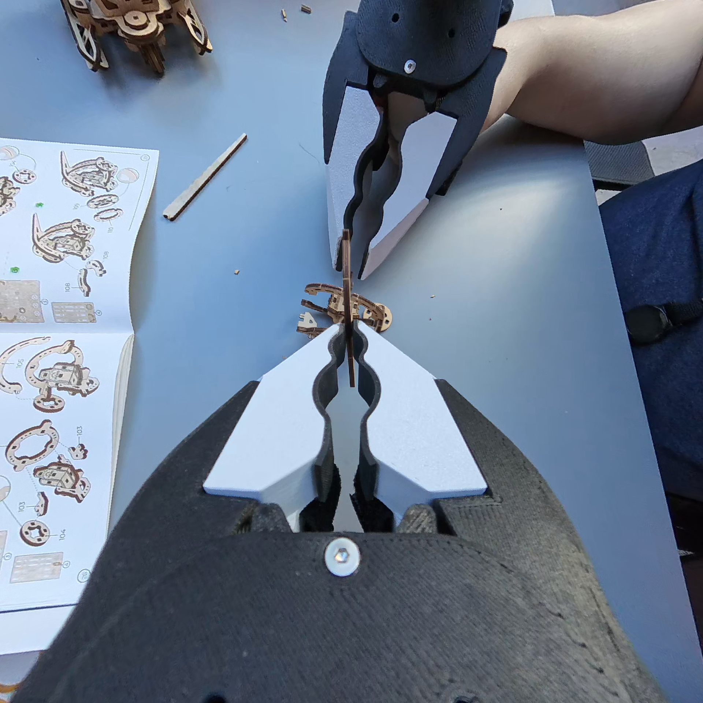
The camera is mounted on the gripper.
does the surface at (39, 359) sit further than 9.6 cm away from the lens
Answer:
yes
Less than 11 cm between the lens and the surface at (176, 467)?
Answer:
yes
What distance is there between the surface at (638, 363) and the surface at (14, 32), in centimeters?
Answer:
~57.9 cm
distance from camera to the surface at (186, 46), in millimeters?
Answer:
~257 mm
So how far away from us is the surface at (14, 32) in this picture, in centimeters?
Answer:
~23.9 cm
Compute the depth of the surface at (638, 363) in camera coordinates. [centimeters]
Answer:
~24.7 cm
